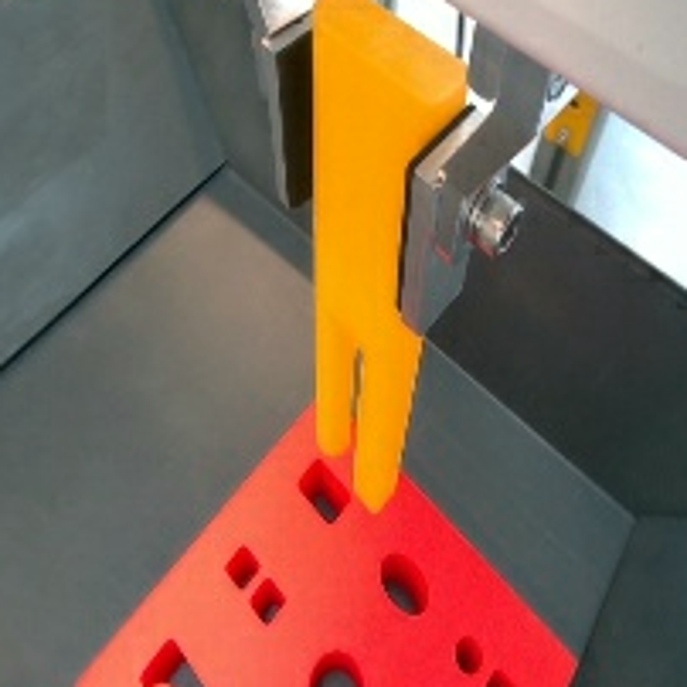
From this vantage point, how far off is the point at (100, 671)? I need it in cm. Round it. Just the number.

33

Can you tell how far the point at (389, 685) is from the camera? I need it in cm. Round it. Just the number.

34

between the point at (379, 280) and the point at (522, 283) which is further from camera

point at (522, 283)

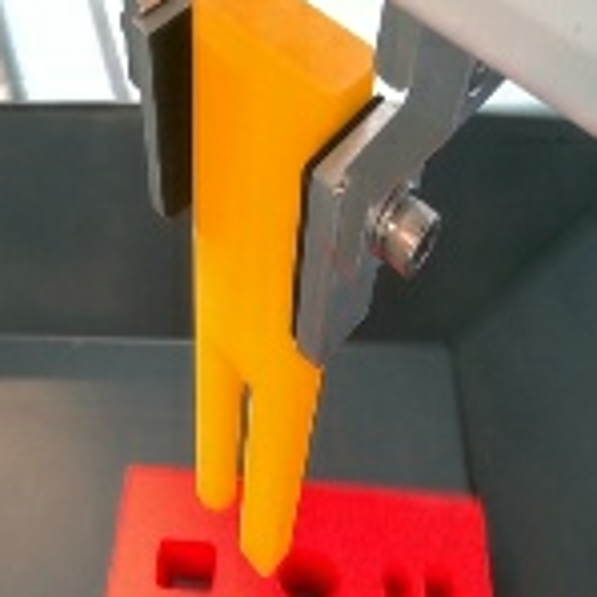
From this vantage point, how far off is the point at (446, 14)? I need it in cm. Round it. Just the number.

8

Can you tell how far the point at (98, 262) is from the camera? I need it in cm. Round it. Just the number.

48

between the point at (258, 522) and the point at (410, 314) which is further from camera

point at (410, 314)

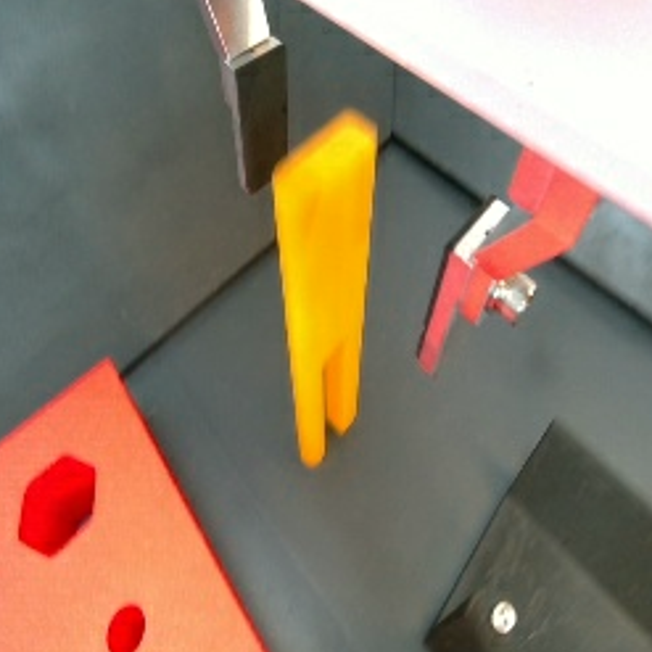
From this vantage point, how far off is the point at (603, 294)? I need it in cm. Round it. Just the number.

31

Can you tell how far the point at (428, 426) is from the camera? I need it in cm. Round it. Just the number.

26

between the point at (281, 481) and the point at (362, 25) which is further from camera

point at (281, 481)

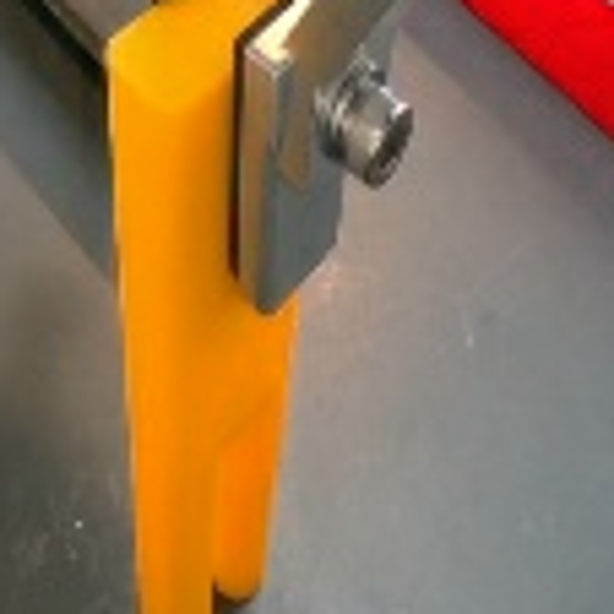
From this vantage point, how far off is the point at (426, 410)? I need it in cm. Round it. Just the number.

28

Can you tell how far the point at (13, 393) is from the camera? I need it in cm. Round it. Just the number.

26

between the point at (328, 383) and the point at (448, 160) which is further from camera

point at (448, 160)

